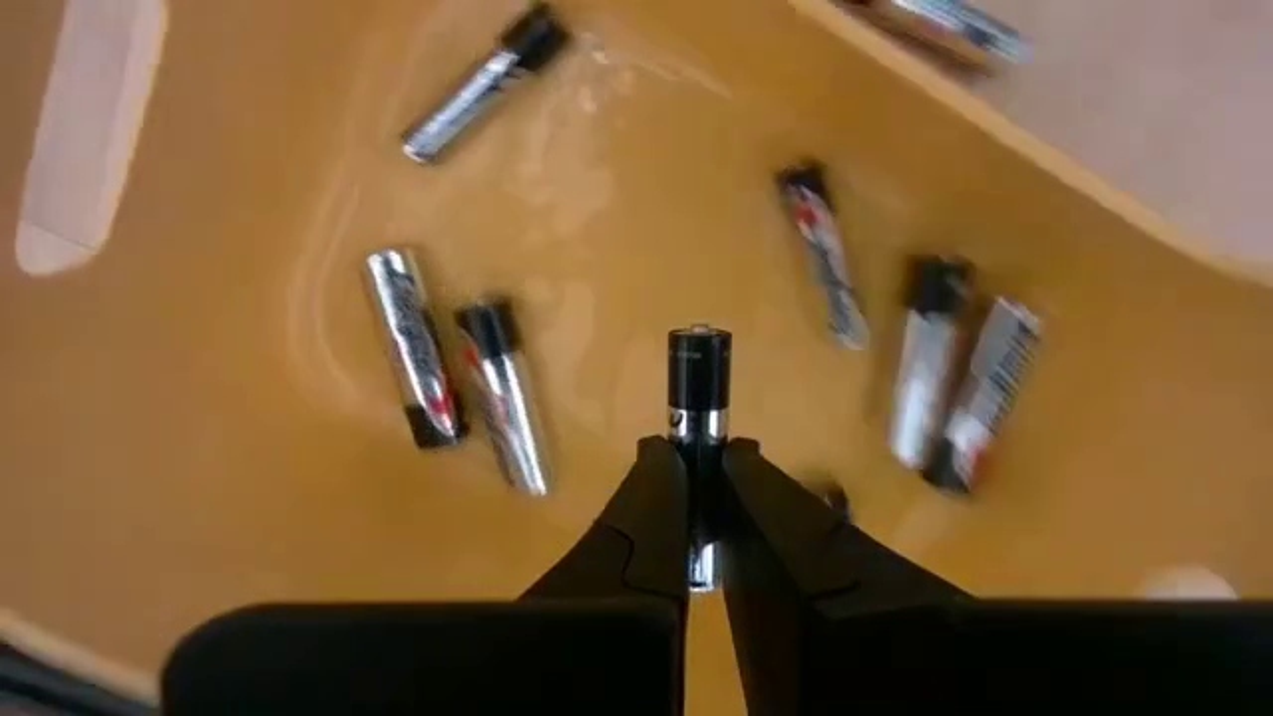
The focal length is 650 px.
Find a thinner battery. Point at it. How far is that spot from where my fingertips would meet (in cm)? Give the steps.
Where the fingertips would meet: at (701, 477), depth ≈ 11.0 cm
Thinner battery: at (492, 339), depth ≈ 15.4 cm
Forward = object depth - fingertip depth = 15.4 - 11.0 = 4.4 cm
Right of the fingertips ≈ -4.6 cm
Down from the fingertips ≈ -2.5 cm
Total distance = √(forward² + right² + down²) = √(4.4² + (-4.6)² + (-2.5)²) = 6.8 cm
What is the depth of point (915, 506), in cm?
17.5
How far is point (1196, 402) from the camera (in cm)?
17.0
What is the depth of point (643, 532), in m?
0.073
